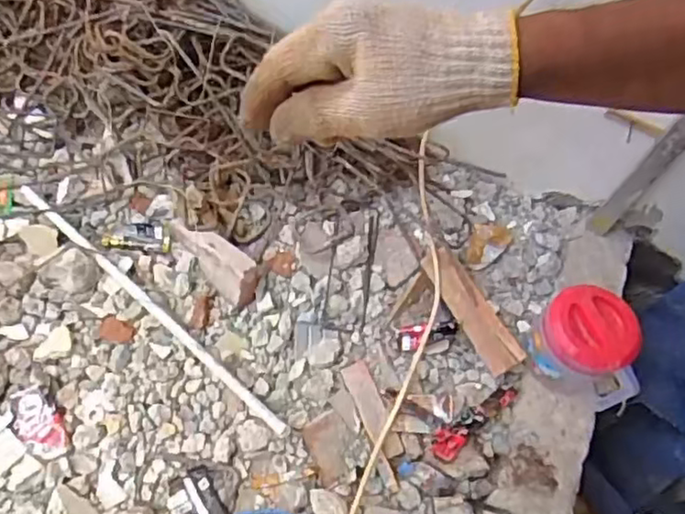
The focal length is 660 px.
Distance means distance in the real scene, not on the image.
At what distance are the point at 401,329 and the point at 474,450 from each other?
232 millimetres

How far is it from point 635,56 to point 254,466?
0.835m

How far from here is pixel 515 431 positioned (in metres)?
1.091

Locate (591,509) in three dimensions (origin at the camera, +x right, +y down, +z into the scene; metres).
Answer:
(0.542, 0.554, 1.479)

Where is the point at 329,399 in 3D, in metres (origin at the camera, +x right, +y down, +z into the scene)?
(-0.022, 0.233, 1.074)

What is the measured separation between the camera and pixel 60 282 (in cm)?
109.6

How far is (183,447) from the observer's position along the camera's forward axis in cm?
100.6

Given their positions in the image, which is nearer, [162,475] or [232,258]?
[162,475]

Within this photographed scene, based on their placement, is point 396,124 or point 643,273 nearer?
point 396,124

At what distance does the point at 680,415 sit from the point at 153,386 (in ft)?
3.245

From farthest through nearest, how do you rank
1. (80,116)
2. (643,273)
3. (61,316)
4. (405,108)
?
(643,273) → (80,116) → (61,316) → (405,108)

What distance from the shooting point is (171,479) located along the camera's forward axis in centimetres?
97.9

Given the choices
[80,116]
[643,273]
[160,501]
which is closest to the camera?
[160,501]

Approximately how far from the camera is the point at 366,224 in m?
1.228

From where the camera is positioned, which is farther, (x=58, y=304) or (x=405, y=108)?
(x=58, y=304)

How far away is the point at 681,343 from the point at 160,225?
100.9 centimetres

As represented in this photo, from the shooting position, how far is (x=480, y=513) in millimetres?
1014

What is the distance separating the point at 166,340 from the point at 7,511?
0.332 m

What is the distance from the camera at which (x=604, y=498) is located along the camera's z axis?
146.4 cm

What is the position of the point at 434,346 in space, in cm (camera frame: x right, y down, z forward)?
(15.6, 15.4, 114.2)

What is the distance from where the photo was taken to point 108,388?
40.33 inches

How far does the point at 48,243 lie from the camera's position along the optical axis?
3.648 feet

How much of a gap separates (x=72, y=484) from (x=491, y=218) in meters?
0.858
